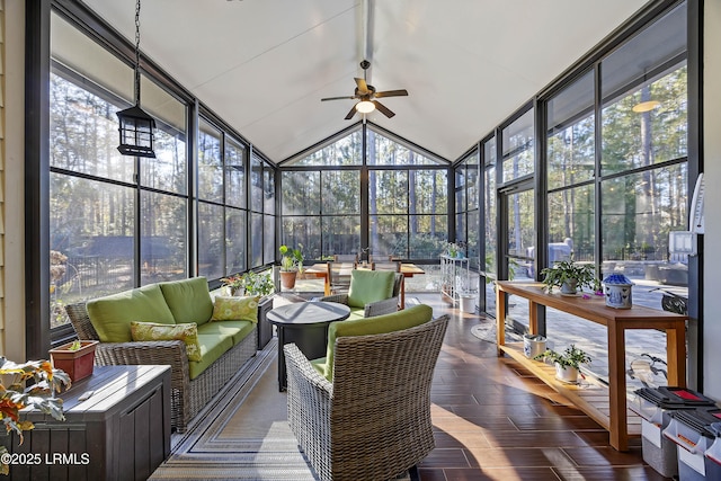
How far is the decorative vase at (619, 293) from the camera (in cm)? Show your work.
Edges: (617, 272), (617, 308)
Physical span: about 24.6 cm
Span in the image = 308 - 272 = 36 px
Focal length: about 340 px
Depth = focal length * physical span / span in the image = 340 * 24.6 / 36 = 232.3 cm
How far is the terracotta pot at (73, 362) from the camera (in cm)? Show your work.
Edges: (50, 359), (94, 359)
Physical span: about 24.5 cm
Span in the image = 94 - 50 = 44 px
Depth = focal length * physical span / span in the image = 340 * 24.5 / 44 = 189.3 cm
